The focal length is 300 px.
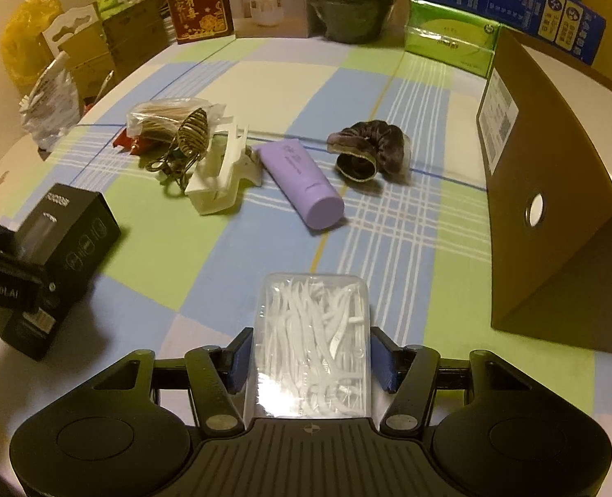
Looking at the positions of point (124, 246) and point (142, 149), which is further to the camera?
point (142, 149)

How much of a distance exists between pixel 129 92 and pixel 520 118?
0.48m

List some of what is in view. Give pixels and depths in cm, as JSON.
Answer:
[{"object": "dark scrunchie", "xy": [369, 149], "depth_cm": 20.2}, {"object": "red box", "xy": [197, 9], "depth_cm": 39.2}, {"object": "purple tube", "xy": [304, 181], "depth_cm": 19.9}, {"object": "brown cardboard box", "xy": [558, 206], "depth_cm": 10.6}, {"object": "leopard hair clip", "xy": [188, 140], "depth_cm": 21.3}, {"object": "dark pot", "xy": [348, 13], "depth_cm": 34.3}]

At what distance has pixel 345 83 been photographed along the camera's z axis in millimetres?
320

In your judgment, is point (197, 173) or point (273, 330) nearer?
point (273, 330)

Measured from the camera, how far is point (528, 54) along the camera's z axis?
137mm

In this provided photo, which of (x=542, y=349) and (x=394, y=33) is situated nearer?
(x=542, y=349)

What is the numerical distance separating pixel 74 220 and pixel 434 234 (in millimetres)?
252

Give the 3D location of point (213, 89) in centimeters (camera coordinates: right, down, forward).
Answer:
(-11.5, -19.9, 33.3)

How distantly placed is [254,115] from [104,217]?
0.583ft

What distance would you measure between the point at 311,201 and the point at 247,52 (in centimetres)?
35.4

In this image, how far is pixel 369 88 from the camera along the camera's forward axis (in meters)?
0.31

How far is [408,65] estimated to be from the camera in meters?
0.35

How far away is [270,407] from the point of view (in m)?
0.11

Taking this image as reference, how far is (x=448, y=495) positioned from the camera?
34 millimetres

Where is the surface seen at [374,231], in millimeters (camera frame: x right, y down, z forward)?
(46, -12, 205)

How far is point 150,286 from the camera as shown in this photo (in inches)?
7.37

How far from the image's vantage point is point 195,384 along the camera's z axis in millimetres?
71
